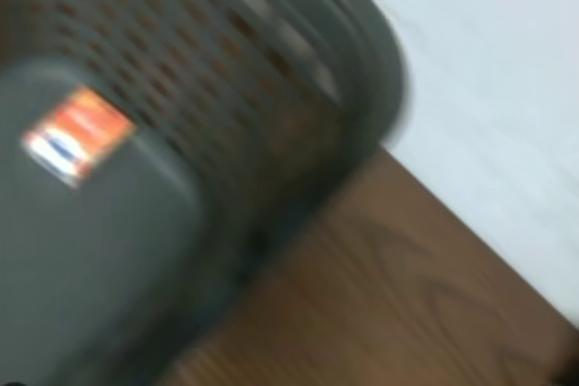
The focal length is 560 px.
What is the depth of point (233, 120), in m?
0.42
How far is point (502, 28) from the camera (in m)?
0.47
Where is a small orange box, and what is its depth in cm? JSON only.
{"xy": [83, 129], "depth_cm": 47.2}
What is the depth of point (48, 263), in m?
0.44
